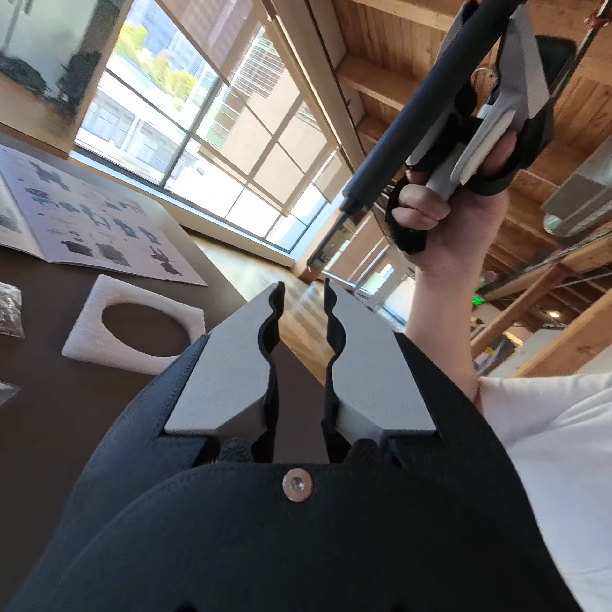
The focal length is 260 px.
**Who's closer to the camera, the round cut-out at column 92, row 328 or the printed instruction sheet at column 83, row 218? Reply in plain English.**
Of the round cut-out at column 92, row 328 and the printed instruction sheet at column 83, row 218, the camera is closer to the round cut-out.

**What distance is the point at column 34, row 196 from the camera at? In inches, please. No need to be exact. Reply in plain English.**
In camera coordinates, the point at column 34, row 196 has a depth of 13 in.

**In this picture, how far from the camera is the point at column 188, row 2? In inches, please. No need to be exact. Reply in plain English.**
Along the camera's viewing axis, the point at column 188, row 2 is 99 in out.

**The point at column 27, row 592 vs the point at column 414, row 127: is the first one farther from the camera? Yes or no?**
No.

